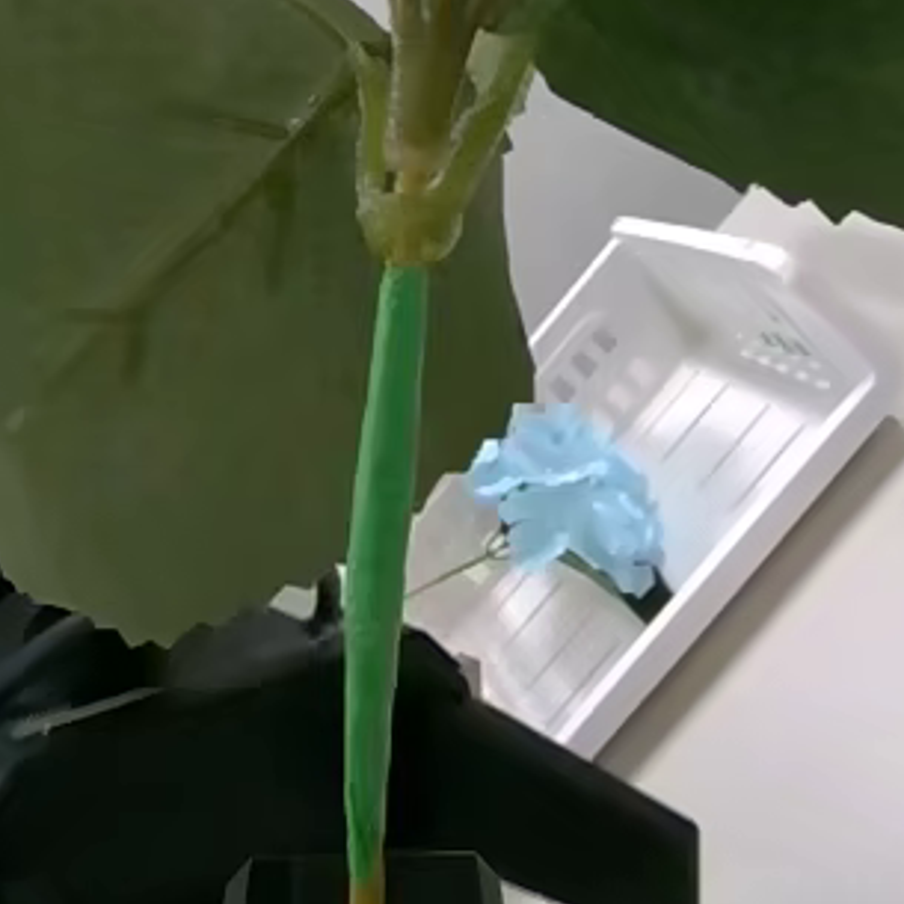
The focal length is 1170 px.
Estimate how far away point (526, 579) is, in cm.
87.6
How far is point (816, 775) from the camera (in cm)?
55.0
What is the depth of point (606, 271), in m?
0.892
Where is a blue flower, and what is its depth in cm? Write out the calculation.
Position in the image: (570, 502)
Endpoints: (511, 556), (630, 462)
Size in pixels = sqrt((630 - 511)^2 + (556 - 462)^2) = 152 px
Physical size ≈ 9.6 cm
Distance from the camera = focal length * physical size / size in pixels = 1170 * 9.6 / 152 = 73.9 cm
